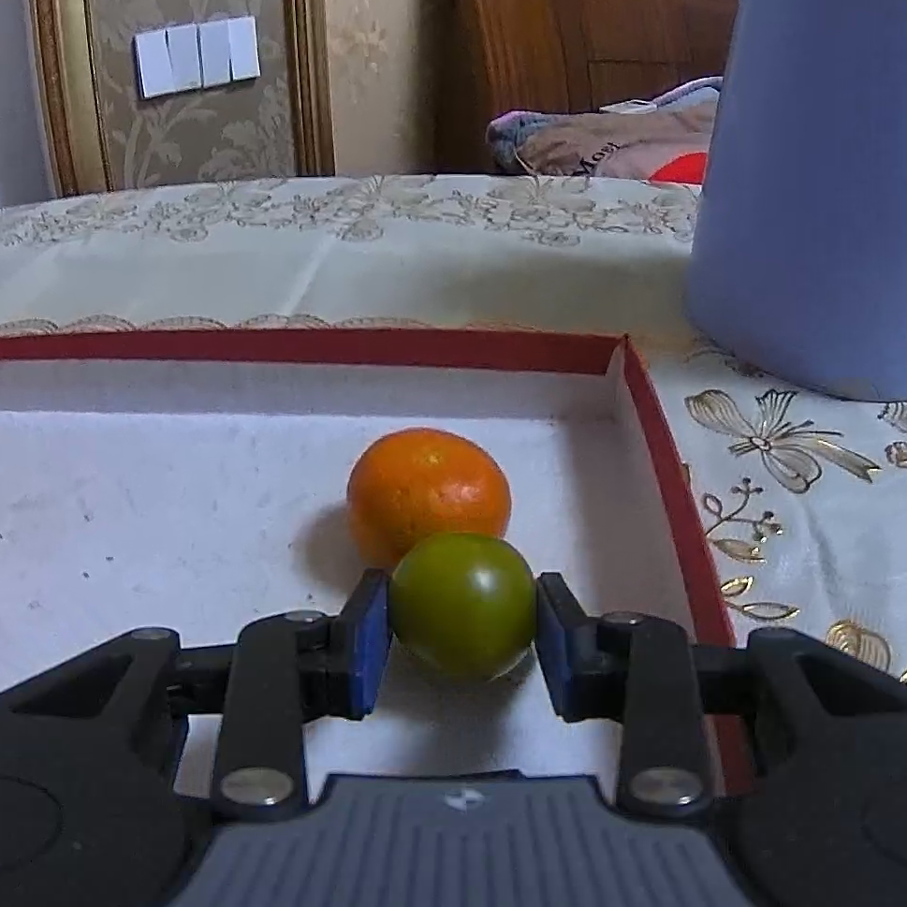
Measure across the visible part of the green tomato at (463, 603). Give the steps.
Physical size ~ 2.8 cm
Opposite edges: (451, 674), (475, 534)
Size in the image = sqrt((475 - 451)**2 + (674 - 534)**2) = 142 px
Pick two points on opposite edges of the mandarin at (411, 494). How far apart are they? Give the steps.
Physical size ~ 4.2 cm
Opposite edges: (348, 513), (500, 469)
Size in the image = sqrt((500 - 348)**2 + (513 - 469)**2) = 158 px
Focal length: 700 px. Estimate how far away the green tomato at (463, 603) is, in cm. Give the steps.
Distance = focal length * physical size / size in the image = 700 * 2.8 / 142 = 13.8 cm
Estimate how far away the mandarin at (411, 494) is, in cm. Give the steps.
Distance = focal length * physical size / size in the image = 700 * 4.2 / 158 = 18.6 cm
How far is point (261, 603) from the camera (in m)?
0.183
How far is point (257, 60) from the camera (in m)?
0.856
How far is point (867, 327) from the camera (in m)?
0.259
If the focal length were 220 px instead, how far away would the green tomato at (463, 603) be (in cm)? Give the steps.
Distance = focal length * physical size / size in the image = 220 * 2.8 / 142 = 4.3 cm
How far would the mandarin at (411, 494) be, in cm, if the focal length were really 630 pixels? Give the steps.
Distance = focal length * physical size / size in the image = 630 * 4.2 / 158 = 16.7 cm
